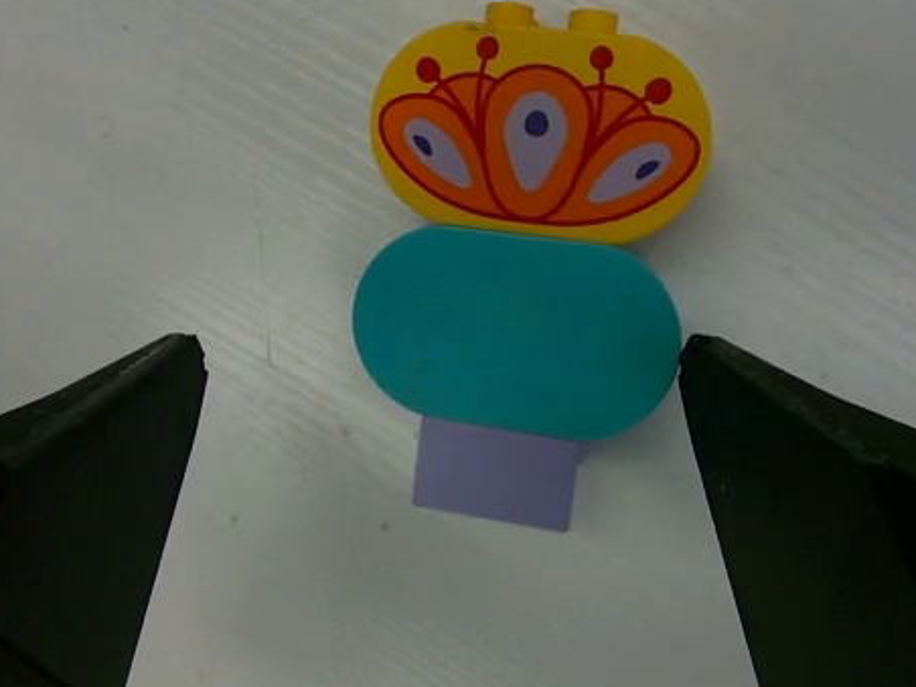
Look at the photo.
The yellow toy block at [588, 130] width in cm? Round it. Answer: around 4 cm
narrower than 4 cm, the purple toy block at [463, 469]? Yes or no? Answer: yes
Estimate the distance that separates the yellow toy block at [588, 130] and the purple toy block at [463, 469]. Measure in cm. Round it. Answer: around 7 cm
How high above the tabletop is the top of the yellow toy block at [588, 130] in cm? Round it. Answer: around 3 cm
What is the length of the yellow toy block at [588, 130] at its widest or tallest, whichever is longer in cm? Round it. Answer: around 6 cm
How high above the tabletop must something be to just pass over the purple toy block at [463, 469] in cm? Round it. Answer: around 3 cm
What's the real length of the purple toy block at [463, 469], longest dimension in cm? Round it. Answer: around 3 cm
